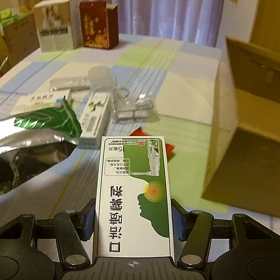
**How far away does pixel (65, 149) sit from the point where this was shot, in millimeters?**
164 millimeters.

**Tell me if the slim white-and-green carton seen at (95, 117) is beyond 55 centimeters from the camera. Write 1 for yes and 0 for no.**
0

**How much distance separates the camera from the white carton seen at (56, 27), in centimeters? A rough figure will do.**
52 centimeters.

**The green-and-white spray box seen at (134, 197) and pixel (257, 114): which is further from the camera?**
Pixel (257, 114).

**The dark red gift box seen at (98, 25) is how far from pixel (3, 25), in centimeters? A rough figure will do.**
86 centimeters.

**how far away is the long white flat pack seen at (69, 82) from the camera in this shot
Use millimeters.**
410 millimeters.

